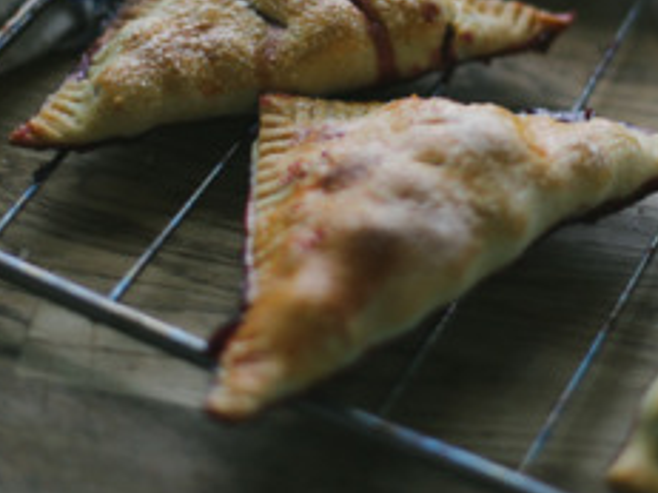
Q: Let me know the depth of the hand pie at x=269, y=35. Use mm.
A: Approx. 505 millimetres.
